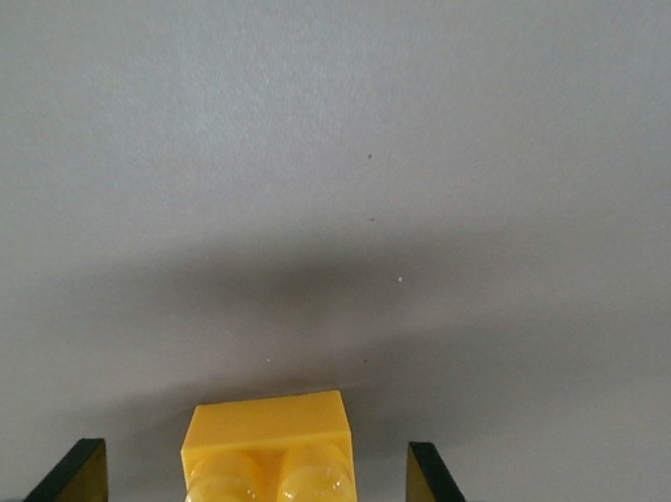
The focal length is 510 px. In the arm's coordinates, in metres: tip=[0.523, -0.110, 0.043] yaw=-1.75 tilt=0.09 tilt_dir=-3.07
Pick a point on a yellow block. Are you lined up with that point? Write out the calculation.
Yellow block: at (258, 457)
Where the gripper would land: (263, 383)
Offset right in the image ≈ -0.002 m
Offset up in the image ≈ -0.014 m
Image right, in the arm's axes = (cos(yaw), sin(yaw)) = (cos(-1.75), sin(-1.75)) = (-0.178, -0.984)
Image up, in the arm's axes = (-sin(yaw), cos(yaw)) = (0.984, -0.178)
Move = offset right × image right + offset up × image up = -0.002 × (-0.178, -0.984) + (-0.014) × (0.984, -0.178) = (-0.013, 0.004) m
New position = tip + move = (0.523, -0.110) + (-0.013, 0.004) = (0.510, -0.106) m
Length of the move = √((-0.013)² + 0.004²) = 0.014 m
Lined up (within 0.02 m)? 0.014 < 0.02, so yes
